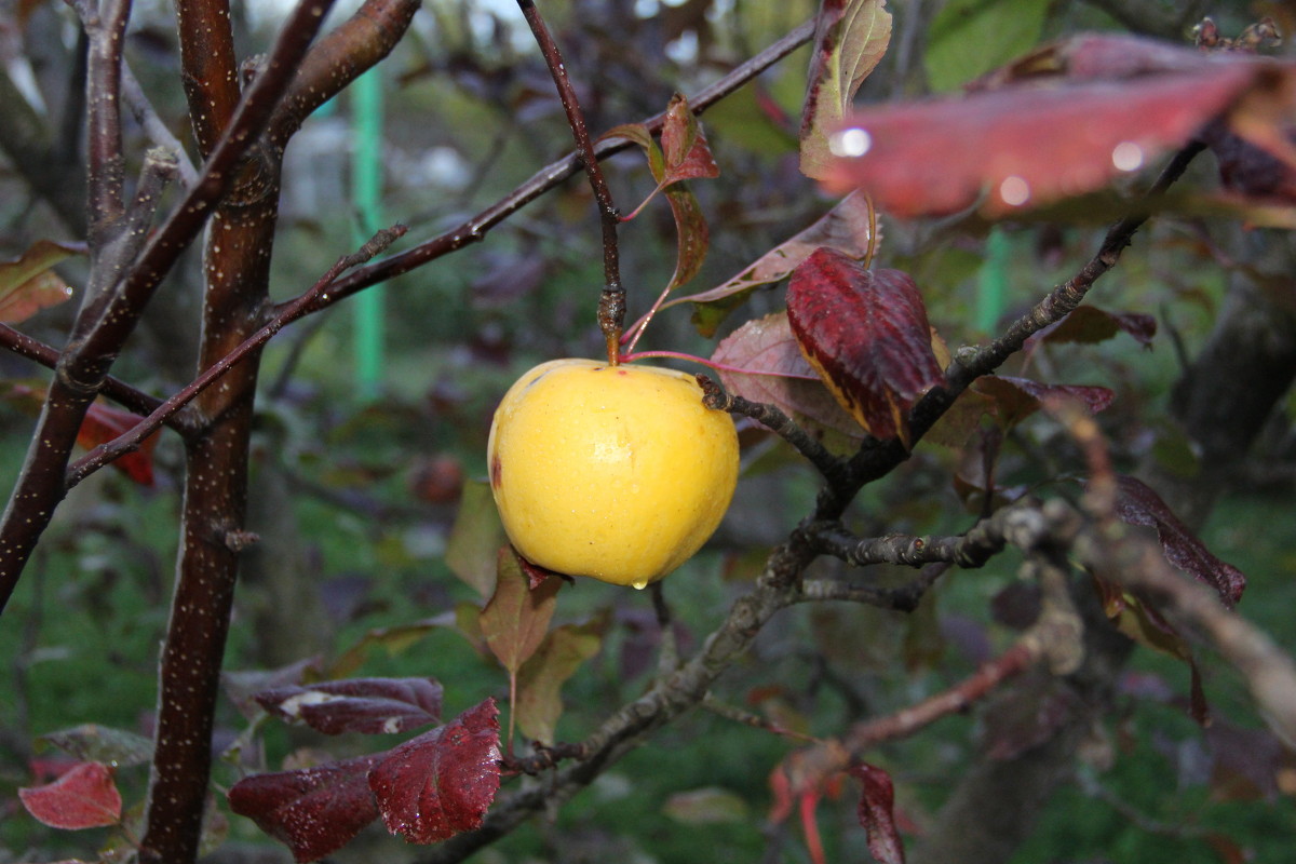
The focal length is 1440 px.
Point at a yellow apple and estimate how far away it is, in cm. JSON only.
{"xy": [609, 468], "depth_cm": 36.0}
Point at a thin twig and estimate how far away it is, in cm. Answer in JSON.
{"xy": [225, 364], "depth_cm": 34.1}
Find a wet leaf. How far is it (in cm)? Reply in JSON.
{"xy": [1026, 142], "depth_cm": 21.3}
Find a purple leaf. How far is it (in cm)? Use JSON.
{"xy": [863, 337], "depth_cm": 31.7}
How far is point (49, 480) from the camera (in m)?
0.335
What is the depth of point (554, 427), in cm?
36.3
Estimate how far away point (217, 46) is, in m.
0.352
